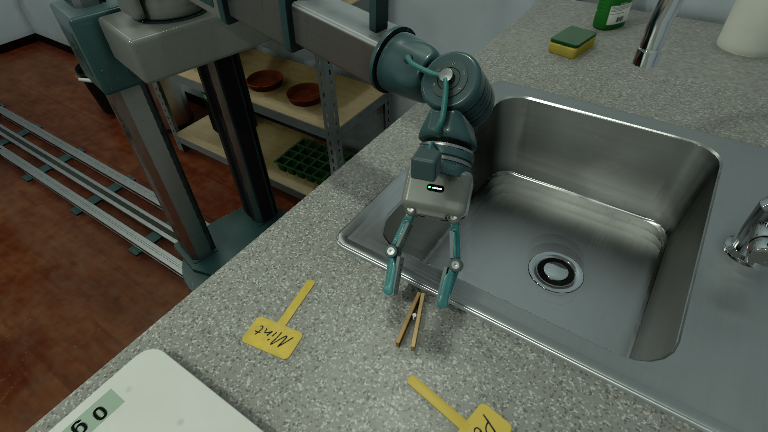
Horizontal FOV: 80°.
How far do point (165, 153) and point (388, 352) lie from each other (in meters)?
0.982

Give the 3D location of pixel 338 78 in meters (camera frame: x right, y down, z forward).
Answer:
(-0.188, -0.567, 1.877)

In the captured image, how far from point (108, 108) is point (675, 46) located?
2.786m

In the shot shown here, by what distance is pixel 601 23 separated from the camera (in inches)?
42.39

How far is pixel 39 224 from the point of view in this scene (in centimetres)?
200.3

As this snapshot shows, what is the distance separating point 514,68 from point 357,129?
46.15 inches

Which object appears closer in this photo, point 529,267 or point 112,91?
point 529,267

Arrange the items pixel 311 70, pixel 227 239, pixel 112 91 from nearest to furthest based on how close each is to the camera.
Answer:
1. pixel 112 91
2. pixel 227 239
3. pixel 311 70

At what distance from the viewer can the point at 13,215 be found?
6.732 ft

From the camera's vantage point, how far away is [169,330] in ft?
1.705

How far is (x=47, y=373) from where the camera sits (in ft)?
4.859

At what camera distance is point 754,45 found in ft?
3.116

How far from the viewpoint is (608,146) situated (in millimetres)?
833

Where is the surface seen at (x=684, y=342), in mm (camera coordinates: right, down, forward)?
(320, 135, 485)

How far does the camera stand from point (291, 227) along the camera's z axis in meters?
0.635

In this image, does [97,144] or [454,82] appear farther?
[97,144]

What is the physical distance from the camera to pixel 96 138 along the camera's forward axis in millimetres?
2494

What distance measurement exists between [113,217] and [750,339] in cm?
214.8

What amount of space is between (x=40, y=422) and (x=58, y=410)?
1.7 centimetres

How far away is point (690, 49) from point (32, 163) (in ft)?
9.258

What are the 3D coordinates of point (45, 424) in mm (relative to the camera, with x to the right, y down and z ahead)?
(-332, 204, 446)

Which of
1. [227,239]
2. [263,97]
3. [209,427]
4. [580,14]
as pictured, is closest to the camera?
[209,427]
